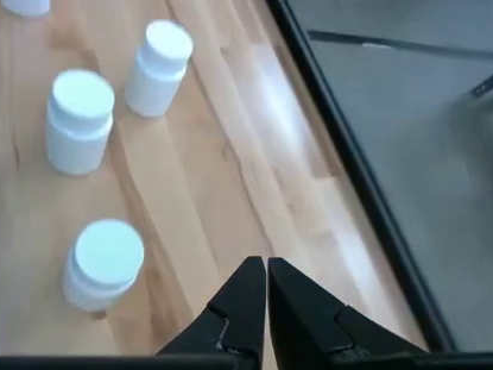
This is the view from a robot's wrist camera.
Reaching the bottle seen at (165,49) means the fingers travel 6.1 cm left, 6.8 cm up and 20.4 cm forward.
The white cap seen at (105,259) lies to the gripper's left.
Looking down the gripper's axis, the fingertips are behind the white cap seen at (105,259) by 8.2 cm.
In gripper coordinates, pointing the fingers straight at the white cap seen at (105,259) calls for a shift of 7.8 cm left and 3.7 cm down.
